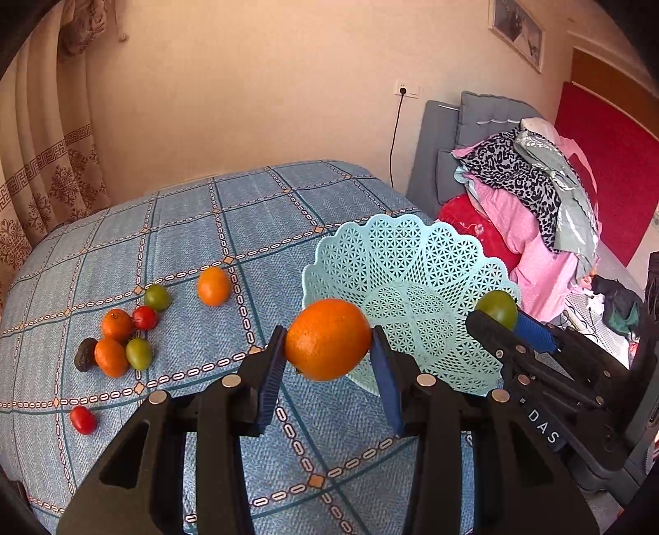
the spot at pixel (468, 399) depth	3 inches
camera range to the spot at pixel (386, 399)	3 inches
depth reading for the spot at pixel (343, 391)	8 inches
